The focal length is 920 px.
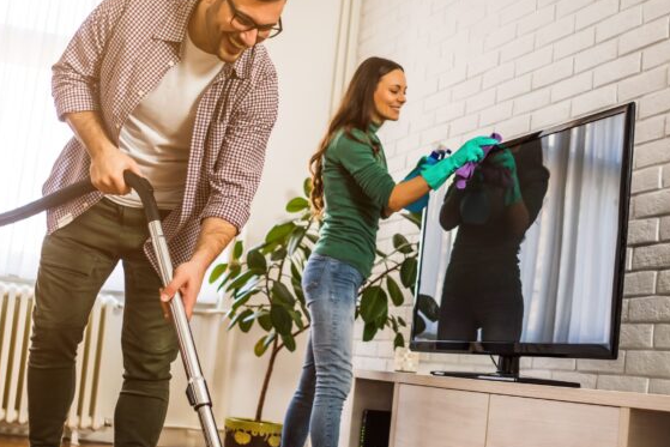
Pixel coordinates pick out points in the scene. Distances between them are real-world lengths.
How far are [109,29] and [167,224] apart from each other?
1.56 ft

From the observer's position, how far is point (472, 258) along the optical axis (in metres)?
3.12

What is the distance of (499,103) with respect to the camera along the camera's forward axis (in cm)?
373

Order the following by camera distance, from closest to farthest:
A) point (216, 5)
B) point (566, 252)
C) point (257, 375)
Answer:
point (216, 5)
point (566, 252)
point (257, 375)

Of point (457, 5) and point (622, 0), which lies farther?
point (457, 5)

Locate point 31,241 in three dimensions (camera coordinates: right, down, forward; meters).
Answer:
(-1.48, 0.09, 4.43)

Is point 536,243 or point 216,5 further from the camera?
point 536,243

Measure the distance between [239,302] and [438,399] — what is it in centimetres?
155

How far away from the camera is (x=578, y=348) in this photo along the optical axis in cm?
256

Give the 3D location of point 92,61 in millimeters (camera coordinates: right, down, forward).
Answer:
(-566, -377, 2147)

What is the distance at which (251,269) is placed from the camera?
4.22 metres

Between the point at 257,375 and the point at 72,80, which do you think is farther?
the point at 257,375

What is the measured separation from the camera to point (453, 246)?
128 inches

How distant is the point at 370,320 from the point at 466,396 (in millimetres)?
1014

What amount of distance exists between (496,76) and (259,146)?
1847mm

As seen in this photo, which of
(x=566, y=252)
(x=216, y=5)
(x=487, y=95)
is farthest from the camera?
(x=487, y=95)

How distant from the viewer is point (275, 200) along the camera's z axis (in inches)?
195

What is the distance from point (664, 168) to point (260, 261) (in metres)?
1.97

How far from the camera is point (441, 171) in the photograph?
2851 millimetres

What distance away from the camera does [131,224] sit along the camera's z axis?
2.18m

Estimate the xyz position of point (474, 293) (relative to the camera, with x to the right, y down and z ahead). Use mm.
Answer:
(460, 232, 3076)

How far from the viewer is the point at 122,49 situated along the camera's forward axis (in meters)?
2.09

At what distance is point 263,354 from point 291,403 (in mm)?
1198
